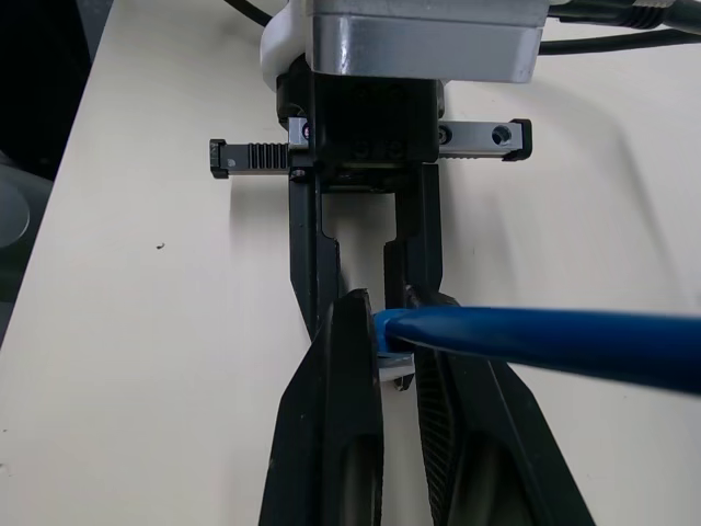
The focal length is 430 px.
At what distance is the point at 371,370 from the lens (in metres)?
0.069

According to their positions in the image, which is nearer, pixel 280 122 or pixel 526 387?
pixel 526 387

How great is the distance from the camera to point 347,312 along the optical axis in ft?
0.271

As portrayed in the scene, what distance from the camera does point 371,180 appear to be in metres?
0.149

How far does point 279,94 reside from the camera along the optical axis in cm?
13.5

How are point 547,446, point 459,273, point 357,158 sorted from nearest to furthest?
point 547,446, point 357,158, point 459,273

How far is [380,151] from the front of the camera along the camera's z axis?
5.01 inches

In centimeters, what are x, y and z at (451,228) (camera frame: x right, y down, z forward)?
(4.6, -1.5, 18.8)

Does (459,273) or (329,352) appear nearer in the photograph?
(329,352)

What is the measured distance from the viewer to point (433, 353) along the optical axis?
7.3cm

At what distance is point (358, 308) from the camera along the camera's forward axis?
0.084 m

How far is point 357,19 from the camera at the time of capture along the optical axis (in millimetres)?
72

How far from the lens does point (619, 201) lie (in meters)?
0.209

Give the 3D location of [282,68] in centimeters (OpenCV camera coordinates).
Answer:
(-1.9, -6.0, 13.3)

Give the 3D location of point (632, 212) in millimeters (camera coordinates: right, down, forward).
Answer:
(140, -24, 209)

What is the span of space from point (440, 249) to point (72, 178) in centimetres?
14.7

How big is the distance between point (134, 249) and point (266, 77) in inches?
3.21

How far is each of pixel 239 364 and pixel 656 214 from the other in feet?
0.684

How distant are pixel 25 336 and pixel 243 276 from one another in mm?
78

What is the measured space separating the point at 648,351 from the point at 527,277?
0.155m

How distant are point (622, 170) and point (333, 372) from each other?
0.214 m

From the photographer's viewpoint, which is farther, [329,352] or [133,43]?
[133,43]

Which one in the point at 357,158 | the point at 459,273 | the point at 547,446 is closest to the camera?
the point at 547,446
